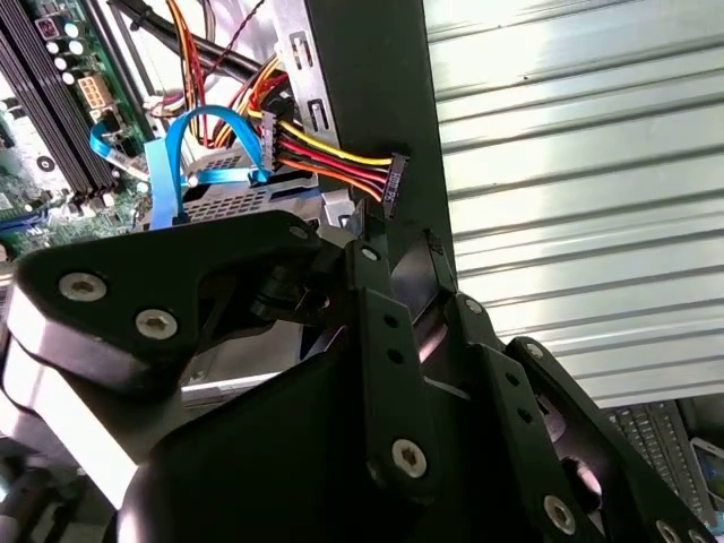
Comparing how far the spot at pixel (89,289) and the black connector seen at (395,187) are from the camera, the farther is the black connector seen at (395,187).
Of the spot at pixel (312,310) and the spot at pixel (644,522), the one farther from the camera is the spot at pixel (312,310).
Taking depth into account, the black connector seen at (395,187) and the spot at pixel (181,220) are 0.07 meters apart.
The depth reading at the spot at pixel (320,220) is 0.21 meters.
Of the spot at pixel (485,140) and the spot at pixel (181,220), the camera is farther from the spot at pixel (485,140).
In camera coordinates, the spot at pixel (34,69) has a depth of 0.29 meters.
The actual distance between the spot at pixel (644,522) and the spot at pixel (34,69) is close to 0.38 meters.
